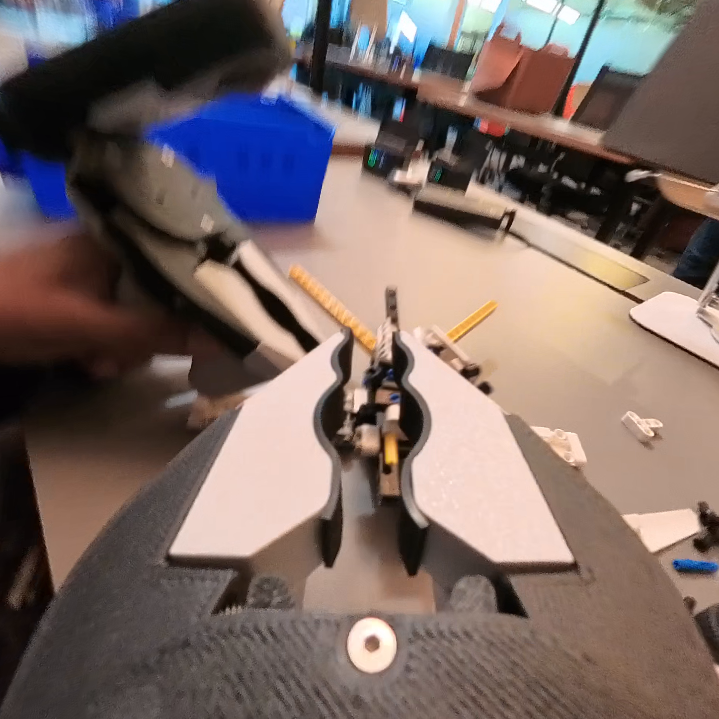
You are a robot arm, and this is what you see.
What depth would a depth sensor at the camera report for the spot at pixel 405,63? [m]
2.36 metres.
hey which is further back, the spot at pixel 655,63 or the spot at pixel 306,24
The spot at pixel 306,24.
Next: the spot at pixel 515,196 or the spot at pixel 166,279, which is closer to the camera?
The spot at pixel 166,279.
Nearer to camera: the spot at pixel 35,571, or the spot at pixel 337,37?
The spot at pixel 35,571.
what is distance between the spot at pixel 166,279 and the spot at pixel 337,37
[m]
3.78 metres.
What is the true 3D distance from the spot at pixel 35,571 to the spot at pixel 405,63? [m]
2.84 metres.
